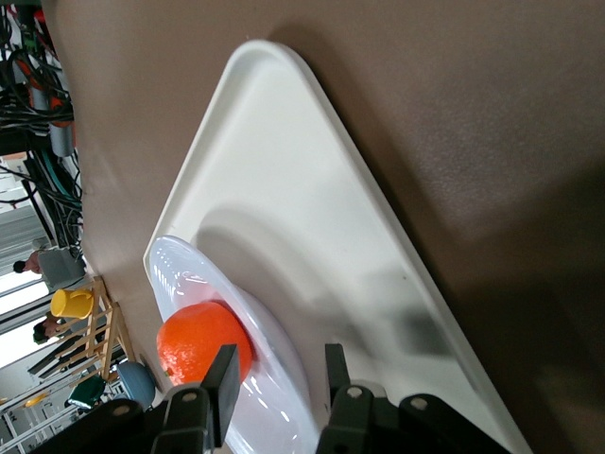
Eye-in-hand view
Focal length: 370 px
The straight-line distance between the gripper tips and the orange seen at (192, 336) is 117 millimeters.
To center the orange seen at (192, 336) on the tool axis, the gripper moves 68 millimeters to the left and 27 millimeters down.
